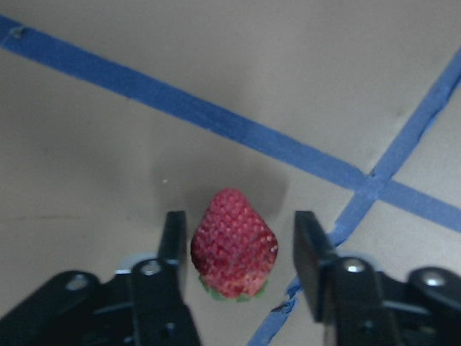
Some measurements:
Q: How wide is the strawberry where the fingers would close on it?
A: About 2.9 cm.
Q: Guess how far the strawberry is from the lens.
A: It's about 13.4 cm away.
